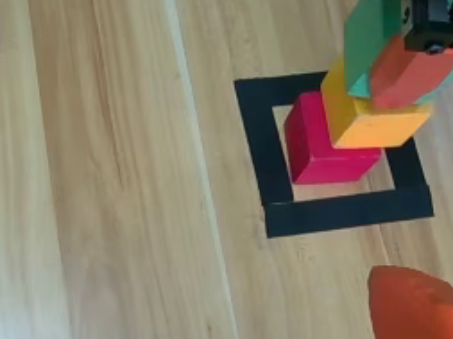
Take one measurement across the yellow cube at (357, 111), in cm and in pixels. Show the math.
Actual span ≈ 5.0 cm
Edges: (323, 94), (409, 138)
Span in pixels = sqrt((409 - 323)^2 + (138 - 94)^2) = 97 px
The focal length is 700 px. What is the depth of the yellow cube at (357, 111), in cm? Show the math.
Depth = focal length * actual span / span in pixels = 700 * 5.0 / 97 = 36.1 cm
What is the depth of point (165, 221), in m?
0.407
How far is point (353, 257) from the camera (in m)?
0.407
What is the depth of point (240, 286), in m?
0.399
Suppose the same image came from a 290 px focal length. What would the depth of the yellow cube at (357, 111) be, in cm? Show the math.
Depth = focal length * actual span / span in pixels = 290 * 5.0 / 97 = 14.9 cm
